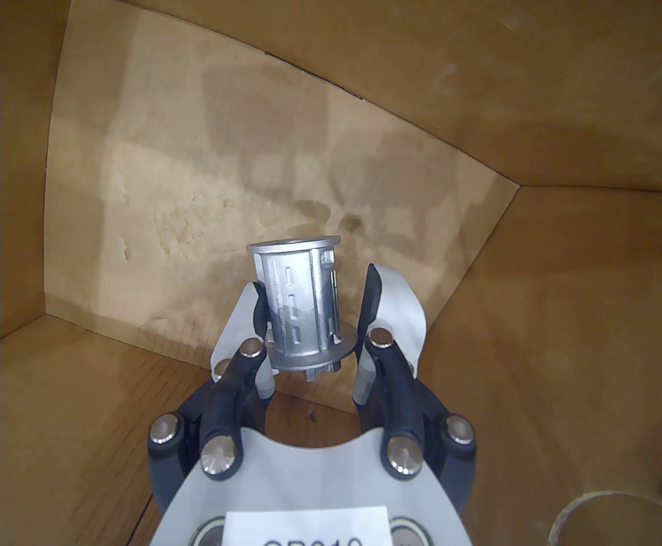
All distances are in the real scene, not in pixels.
Please determine how far apart the spot at column 474, row 510 and the spot at column 225, row 22 are. -> roughly 25.4 centimetres
Please determine how far apart the spot at column 515, row 504 and the spot at column 205, row 283 are. -> roughly 20.0 centimetres
Please determine how far apart the spot at column 518, row 259 and the spot at column 280, row 467 are. -> roughly 15.3 centimetres
Which is farther out, the spot at column 205, row 283 or the spot at column 518, row 259? -> the spot at column 205, row 283
